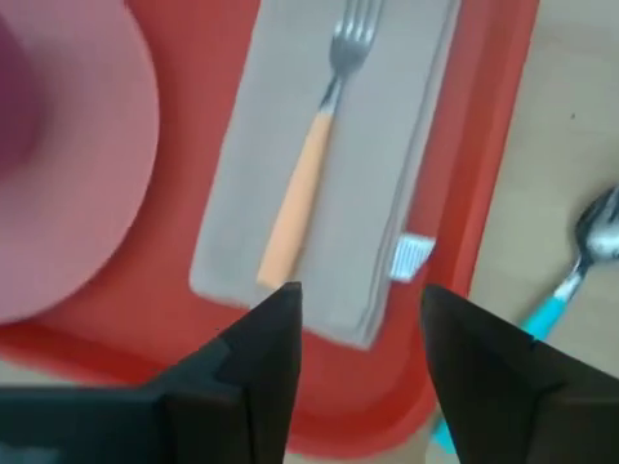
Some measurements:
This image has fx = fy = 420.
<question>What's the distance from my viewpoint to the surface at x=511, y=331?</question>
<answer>About 7.6 cm.</answer>
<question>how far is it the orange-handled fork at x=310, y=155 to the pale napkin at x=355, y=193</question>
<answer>About 3.6 cm.</answer>
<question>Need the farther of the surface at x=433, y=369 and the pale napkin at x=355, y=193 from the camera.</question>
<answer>The pale napkin at x=355, y=193.</answer>
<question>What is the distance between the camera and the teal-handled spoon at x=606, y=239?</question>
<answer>About 23.6 cm.</answer>
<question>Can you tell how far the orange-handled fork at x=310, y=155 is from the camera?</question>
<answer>About 25.6 cm.</answer>
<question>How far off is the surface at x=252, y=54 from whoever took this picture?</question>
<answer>About 27.0 cm.</answer>
